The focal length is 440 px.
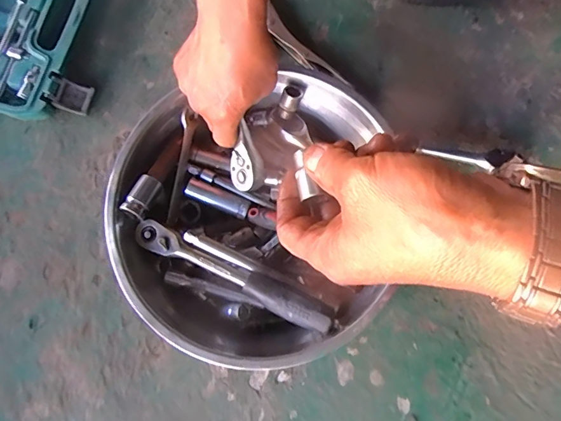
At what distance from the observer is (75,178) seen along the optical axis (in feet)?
1.592

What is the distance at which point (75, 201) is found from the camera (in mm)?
483

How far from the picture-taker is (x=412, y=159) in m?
0.181

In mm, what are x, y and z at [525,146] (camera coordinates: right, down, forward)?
(267, -70, 479)

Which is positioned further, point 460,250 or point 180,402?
point 180,402

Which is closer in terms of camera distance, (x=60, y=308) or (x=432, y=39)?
(x=60, y=308)

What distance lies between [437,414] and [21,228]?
1.539 feet

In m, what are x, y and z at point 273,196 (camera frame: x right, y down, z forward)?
(-0.007, -0.014, 0.433)

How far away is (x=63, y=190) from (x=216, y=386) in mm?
266

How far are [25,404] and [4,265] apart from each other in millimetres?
143

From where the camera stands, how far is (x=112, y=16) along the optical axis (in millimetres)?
516

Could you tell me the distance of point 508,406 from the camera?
1.369 ft

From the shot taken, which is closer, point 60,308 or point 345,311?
point 345,311

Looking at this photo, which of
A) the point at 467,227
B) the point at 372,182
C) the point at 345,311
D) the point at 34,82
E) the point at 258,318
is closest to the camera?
the point at 467,227

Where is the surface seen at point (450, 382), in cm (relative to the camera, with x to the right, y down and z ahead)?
(16.4, 16.6, 42.4)

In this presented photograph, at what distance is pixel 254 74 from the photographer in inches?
14.05

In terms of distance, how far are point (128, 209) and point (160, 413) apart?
19.8cm

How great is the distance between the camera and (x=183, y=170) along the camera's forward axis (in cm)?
43.3

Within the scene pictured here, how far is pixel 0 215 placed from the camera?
47.8 centimetres

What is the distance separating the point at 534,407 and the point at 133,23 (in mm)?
593

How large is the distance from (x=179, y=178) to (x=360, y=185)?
0.279 m

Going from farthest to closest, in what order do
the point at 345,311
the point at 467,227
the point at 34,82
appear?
1. the point at 34,82
2. the point at 345,311
3. the point at 467,227

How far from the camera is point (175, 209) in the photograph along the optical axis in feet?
1.406
